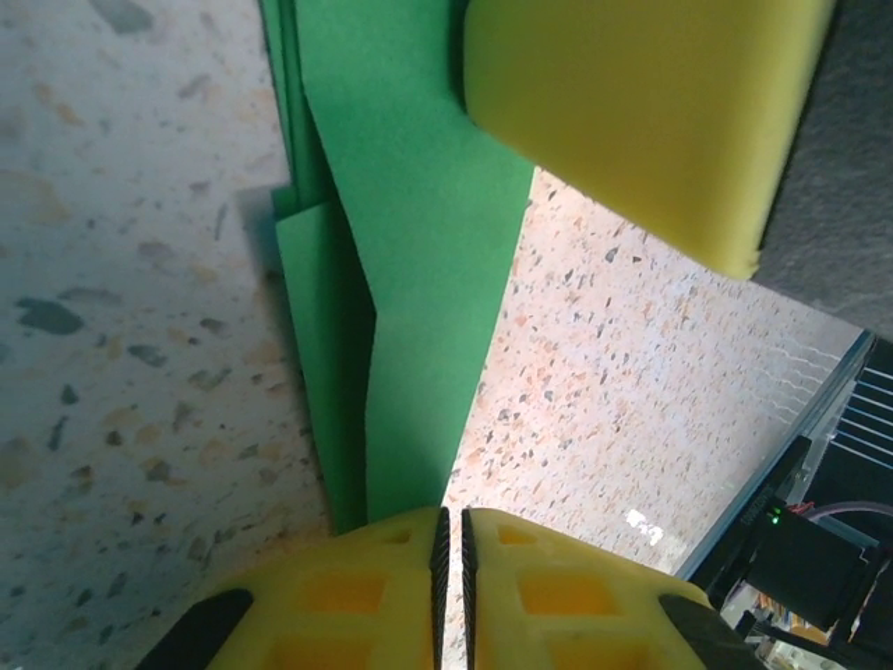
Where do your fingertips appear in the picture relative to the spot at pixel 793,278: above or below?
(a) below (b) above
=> a
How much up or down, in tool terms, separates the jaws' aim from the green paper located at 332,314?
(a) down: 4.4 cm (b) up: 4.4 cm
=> b
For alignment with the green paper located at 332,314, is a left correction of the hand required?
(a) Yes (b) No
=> a
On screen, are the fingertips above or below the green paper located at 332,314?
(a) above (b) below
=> b
